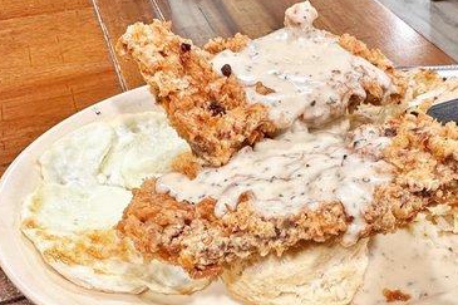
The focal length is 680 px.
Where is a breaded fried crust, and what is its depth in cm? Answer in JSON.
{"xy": [259, 234], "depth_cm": 32.0}
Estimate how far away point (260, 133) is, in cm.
37.9
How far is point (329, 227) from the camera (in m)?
0.318
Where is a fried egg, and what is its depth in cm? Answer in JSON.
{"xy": [102, 202], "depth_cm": 40.8}
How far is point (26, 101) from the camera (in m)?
0.492
